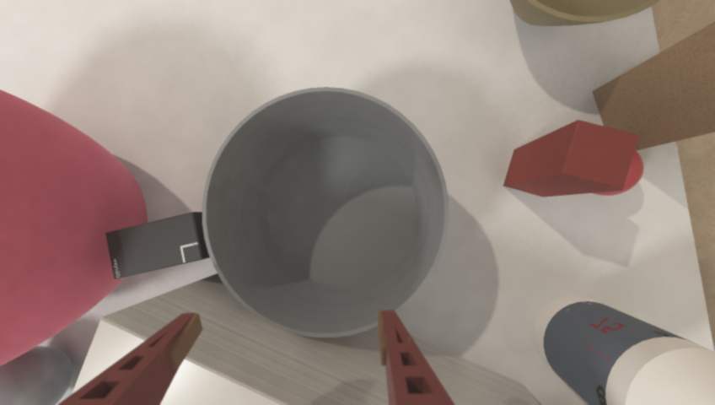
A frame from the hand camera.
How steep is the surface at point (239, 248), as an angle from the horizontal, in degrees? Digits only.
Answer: 87
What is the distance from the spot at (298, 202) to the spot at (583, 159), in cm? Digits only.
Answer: 20.3
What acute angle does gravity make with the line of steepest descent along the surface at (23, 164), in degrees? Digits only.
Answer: 1
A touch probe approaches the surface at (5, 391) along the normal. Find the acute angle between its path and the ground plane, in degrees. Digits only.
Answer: 53
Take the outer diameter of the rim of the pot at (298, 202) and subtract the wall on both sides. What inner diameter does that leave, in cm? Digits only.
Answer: 14.4
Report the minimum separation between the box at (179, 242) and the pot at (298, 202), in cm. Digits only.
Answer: 0.5
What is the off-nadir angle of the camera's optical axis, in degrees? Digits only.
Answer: 5
